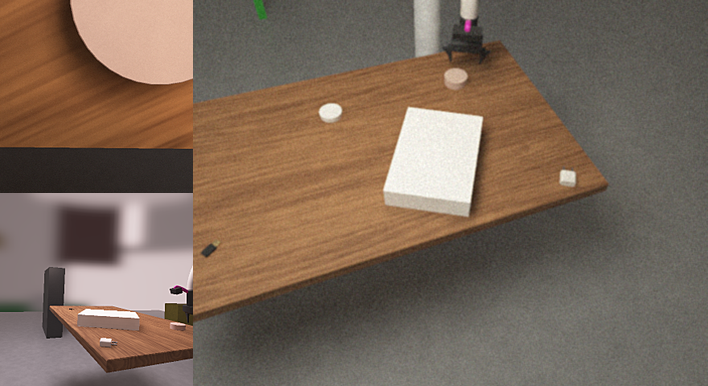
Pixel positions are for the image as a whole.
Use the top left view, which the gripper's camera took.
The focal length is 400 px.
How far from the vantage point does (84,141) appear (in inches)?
6.65

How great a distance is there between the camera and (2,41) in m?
0.153

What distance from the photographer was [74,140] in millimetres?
168

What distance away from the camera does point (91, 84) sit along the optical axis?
0.522 feet
